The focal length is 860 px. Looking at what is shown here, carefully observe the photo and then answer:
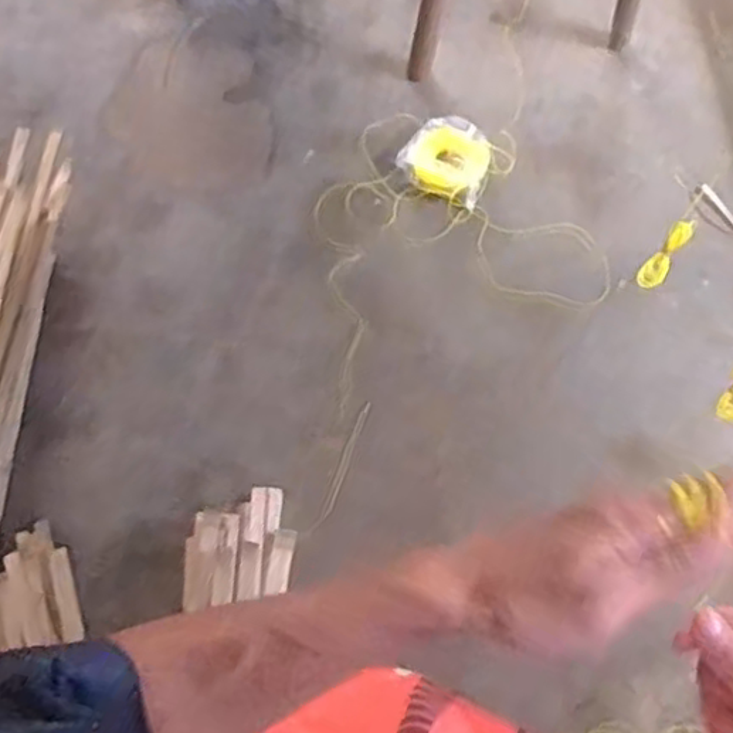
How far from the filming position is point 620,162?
1.46m

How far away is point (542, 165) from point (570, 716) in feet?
2.90

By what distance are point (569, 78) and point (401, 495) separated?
2.640ft

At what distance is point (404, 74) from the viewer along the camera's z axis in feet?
5.03

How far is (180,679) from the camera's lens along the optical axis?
14.28 inches

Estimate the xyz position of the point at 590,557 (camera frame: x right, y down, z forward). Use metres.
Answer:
(0.085, 0.072, 0.321)

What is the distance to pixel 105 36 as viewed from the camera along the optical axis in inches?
62.59

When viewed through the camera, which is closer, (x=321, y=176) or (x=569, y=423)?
(x=569, y=423)

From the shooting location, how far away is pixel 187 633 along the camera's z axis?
14.56 inches

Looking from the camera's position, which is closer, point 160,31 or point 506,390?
point 506,390

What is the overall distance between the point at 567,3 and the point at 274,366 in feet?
2.87

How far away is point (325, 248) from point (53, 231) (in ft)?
1.41

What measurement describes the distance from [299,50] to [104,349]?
65.1cm

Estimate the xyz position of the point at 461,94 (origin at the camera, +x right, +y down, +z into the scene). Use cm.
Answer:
(16.8, -48.2, 150.6)

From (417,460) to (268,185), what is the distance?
1.784 ft

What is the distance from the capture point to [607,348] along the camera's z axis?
1.40 meters

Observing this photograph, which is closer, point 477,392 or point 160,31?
point 477,392

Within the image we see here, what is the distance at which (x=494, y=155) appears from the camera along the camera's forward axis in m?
1.44

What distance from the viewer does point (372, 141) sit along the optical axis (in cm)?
150.9

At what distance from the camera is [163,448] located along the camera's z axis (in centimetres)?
135.7

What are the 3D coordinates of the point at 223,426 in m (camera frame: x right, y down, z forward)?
(-0.222, 0.092, 1.365)
